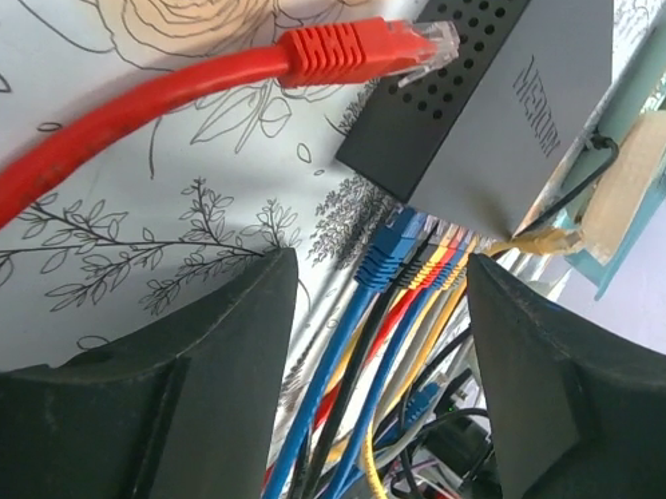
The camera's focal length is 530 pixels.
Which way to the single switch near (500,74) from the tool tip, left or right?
right
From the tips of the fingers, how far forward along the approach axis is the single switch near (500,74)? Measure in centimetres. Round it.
roughly 3 centimetres
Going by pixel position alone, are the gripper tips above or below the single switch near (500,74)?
below
